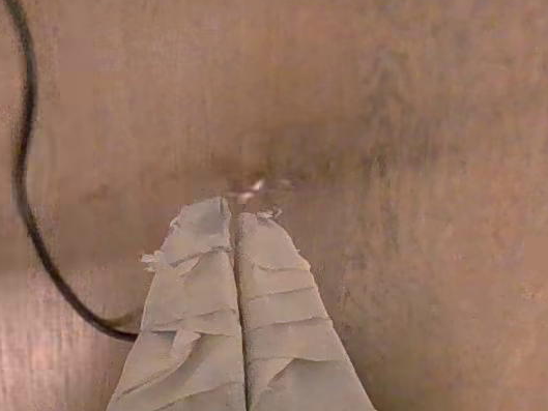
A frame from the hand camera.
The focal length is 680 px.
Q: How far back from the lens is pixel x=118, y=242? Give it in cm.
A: 64 centimeters
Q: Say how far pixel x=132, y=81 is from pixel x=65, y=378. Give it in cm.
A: 30 centimeters
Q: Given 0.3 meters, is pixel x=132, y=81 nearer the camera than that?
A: No
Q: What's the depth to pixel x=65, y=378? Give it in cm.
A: 65 centimeters
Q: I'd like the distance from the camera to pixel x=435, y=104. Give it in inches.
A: 31 inches
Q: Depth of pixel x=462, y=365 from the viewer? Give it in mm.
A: 966 millimeters
